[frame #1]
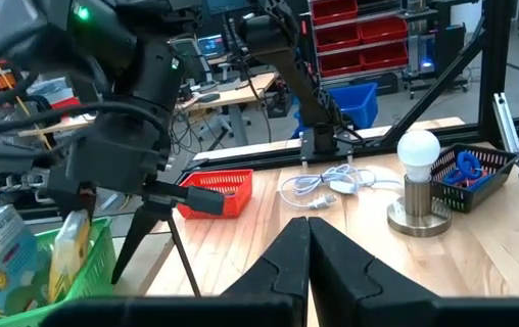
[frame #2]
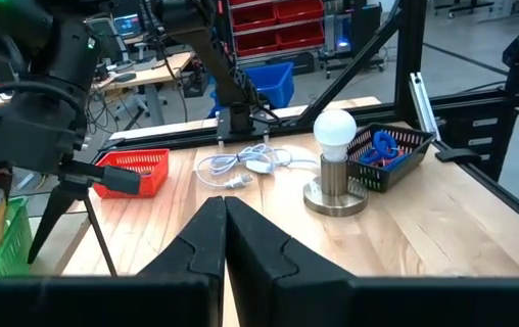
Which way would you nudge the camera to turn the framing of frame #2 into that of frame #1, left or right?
left
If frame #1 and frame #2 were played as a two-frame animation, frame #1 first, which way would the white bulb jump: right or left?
left
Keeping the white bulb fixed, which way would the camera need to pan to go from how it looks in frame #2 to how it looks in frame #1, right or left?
left
